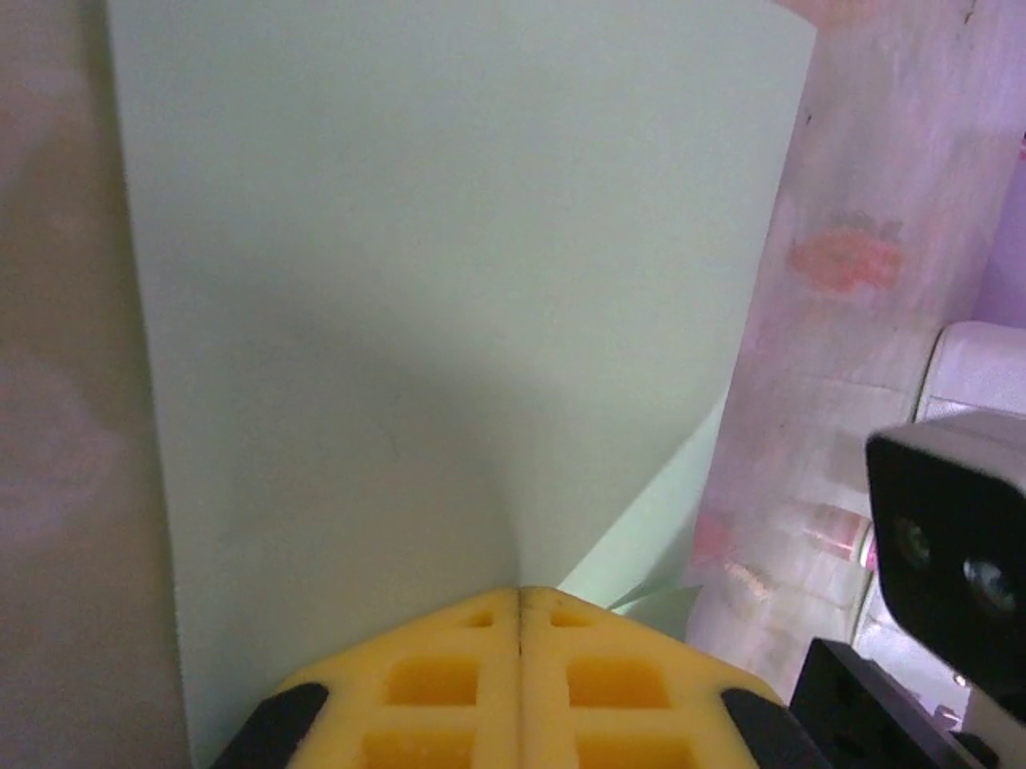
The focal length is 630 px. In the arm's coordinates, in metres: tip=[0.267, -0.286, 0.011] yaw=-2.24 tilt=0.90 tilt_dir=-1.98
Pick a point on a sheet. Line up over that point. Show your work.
Sheet: pixel (449, 289)
Going straight down, the gripper lands at: (520, 580)
Offset right in the picture: about -0.015 m
Offset up in the picture: about 0.046 m
Picture right, in the arm's axes = (cos(yaw), sin(yaw)) = (cos(-2.24), sin(-2.24)) = (-0.620, -0.784)
Picture up, in the arm's axes = (-sin(yaw), cos(yaw)) = (0.784, -0.620)
Move = offset right * picture right + offset up * picture up = -0.015 * (-0.620, -0.784) + 0.046 * (0.784, -0.620) = (0.045, -0.017) m
Target = tip + move = (0.267, -0.286) + (0.045, -0.017) = (0.312, -0.303) m
Length of the move = sqrt(0.045^2 + (-0.017)^2) = 0.048 m
Already lined up (within 0.02 m)? 0.048 >= 0.02, so no
